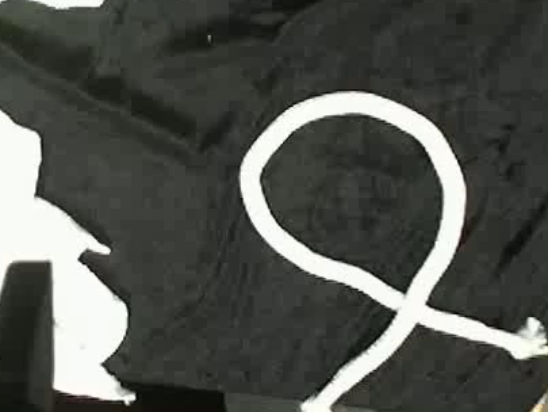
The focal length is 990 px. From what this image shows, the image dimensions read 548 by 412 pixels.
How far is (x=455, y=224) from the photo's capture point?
0.707 metres

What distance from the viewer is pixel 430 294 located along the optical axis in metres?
0.736

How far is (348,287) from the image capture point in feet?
2.382

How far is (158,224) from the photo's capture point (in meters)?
0.688

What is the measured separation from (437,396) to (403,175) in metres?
0.189

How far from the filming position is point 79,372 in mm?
721

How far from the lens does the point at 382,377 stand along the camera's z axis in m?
0.767

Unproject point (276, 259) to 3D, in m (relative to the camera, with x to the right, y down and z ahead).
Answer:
(0.000, 0.037, 0.710)

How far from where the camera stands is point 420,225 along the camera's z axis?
711 mm

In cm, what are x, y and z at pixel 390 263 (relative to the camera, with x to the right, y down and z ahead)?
(8.0, 4.0, 72.3)

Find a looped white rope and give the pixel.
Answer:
[443,209]

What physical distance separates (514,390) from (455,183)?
0.187 metres

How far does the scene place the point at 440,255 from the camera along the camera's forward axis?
71.3cm

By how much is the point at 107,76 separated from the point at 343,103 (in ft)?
0.512
